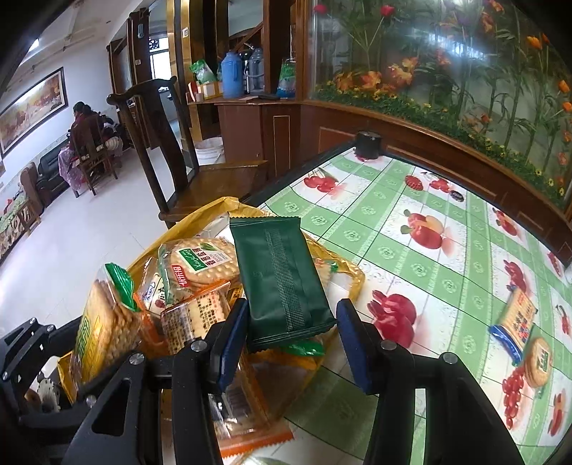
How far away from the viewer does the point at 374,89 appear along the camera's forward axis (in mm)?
867

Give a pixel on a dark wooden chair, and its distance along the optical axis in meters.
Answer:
(168,150), 0.713 meters

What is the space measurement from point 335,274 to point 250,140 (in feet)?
4.40

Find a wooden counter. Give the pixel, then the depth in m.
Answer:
(246, 118), 1.194 m

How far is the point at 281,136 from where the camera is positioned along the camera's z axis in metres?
1.26

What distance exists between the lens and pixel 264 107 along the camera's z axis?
1.11 m

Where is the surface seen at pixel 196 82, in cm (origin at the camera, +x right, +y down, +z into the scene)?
(-75.9, -130.4, 126.4)

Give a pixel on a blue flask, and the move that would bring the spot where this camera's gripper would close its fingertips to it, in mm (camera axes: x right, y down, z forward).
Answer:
(231, 75), offset (-403, -1171, 970)

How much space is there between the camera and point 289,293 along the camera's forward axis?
0.12m

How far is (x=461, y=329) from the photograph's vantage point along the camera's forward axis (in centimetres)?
17.9

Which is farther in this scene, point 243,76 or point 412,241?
point 243,76

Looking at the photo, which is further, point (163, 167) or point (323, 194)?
point (163, 167)

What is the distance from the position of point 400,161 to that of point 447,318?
1.324 ft

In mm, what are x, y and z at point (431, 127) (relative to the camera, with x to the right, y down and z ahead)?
(710, -601, 828)

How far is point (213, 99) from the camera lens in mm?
1283

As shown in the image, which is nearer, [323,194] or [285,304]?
[285,304]

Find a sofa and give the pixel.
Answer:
[50,168]

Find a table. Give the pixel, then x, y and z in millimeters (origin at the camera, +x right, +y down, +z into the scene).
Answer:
[447, 229], at (255, -27, 295)

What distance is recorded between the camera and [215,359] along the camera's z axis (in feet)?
0.23

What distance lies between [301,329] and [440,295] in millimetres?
202

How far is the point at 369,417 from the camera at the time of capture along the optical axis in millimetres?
133

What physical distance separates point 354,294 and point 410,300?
0.273 feet

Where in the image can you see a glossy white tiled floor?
[89, 236]
